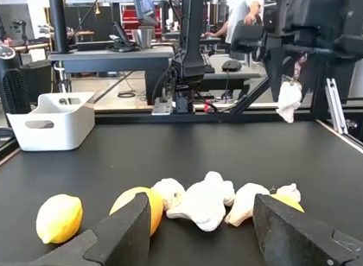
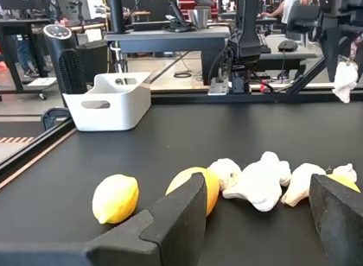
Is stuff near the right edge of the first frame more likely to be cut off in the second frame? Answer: yes
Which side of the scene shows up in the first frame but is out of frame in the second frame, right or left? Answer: right
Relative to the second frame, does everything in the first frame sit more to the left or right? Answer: left
